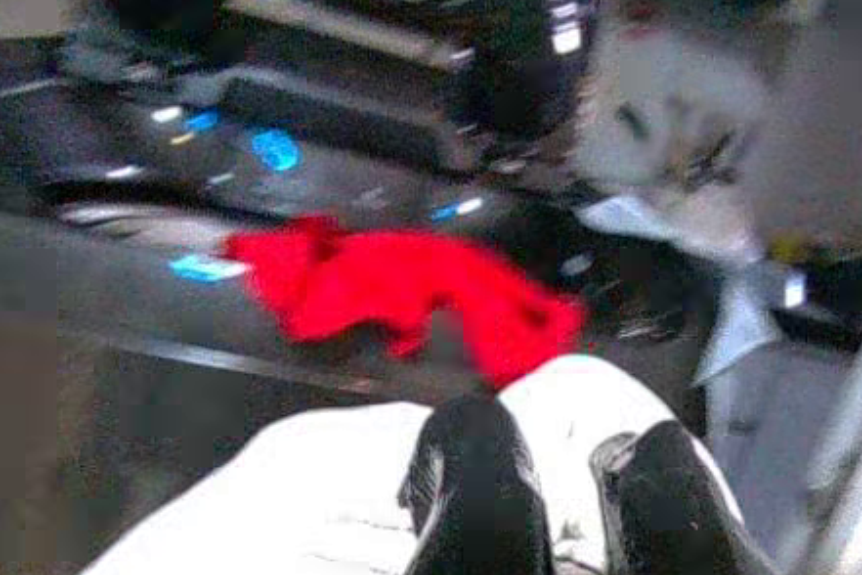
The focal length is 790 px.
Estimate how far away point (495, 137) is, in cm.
76.4
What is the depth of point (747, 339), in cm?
47.0
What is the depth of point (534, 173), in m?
0.77
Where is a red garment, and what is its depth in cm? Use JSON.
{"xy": [327, 278], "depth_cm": 40.3}
